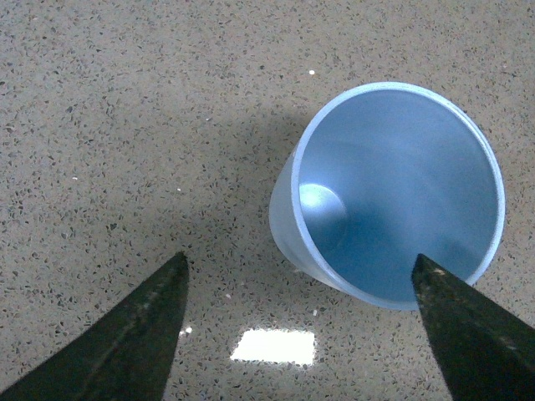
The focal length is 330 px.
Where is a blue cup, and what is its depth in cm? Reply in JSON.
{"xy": [393, 192], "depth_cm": 16.6}
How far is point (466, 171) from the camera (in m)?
0.12
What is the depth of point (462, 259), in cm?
12.0
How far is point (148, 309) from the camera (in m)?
0.07
